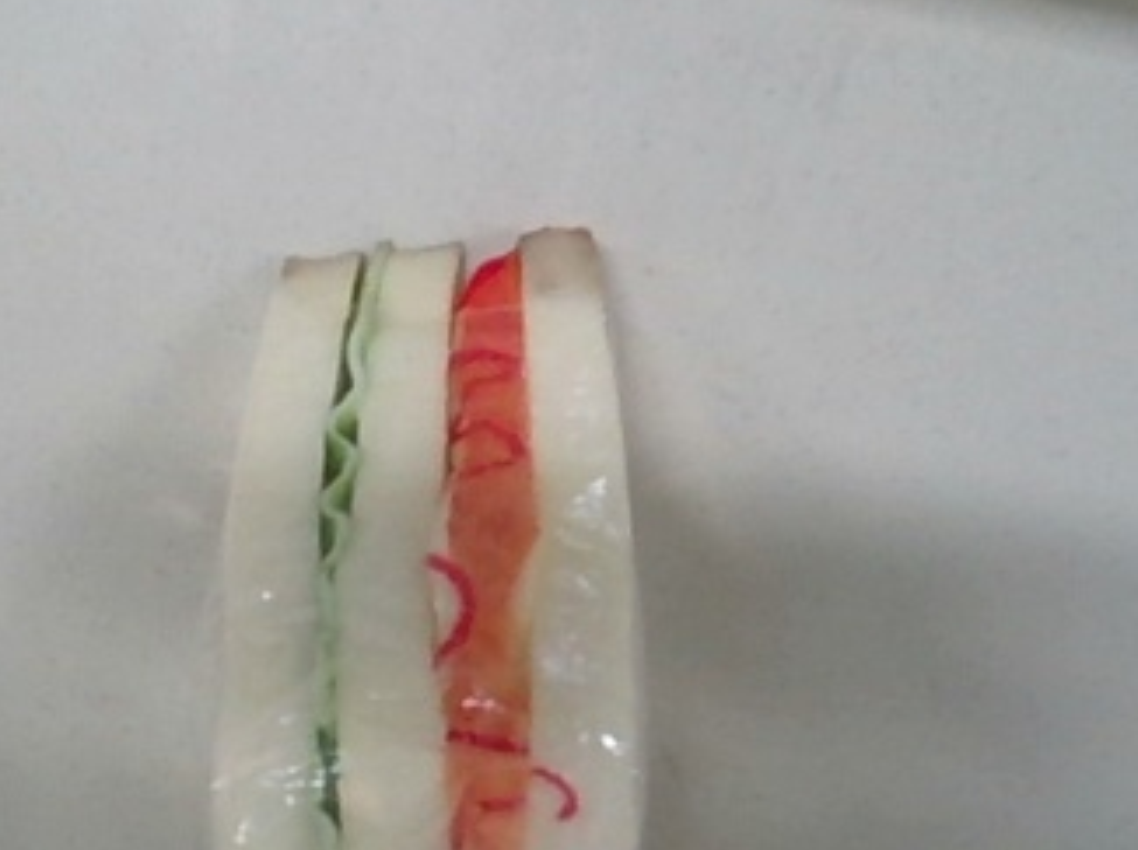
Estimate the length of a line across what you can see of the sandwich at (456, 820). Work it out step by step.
Physical size: about 4.8 cm
Edge pixels: (215, 820), (642, 820)
Size in the image = 642 - 215 = 427 px
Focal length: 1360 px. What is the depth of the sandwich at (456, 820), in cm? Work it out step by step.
Distance from the camera = focal length * physical size / size in the image = 1360 * 4.8 / 427 = 15.3 cm
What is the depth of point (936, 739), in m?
0.22
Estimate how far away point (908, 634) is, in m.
0.21
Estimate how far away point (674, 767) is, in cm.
22.1
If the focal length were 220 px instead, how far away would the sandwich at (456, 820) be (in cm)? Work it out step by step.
Distance from the camera = focal length * physical size / size in the image = 220 * 4.8 / 427 = 2.5 cm
